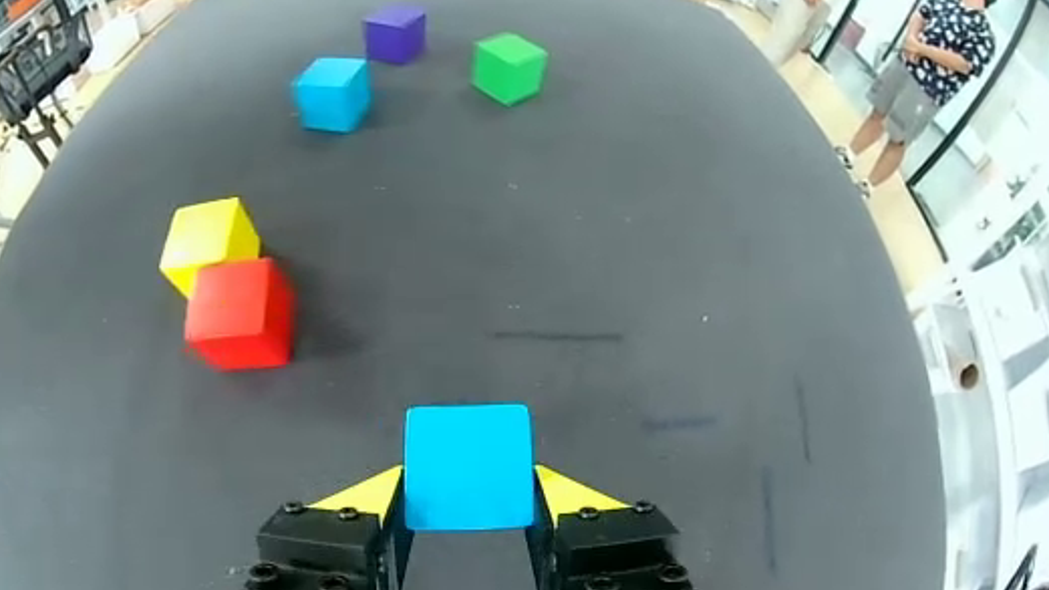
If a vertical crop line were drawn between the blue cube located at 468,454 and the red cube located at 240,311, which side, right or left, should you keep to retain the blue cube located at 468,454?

right

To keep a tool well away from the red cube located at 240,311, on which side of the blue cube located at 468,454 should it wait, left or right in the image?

right

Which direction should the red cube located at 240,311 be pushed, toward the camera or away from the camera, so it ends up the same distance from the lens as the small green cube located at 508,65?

away from the camera

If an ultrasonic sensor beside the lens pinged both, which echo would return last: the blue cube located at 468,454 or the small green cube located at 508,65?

the small green cube

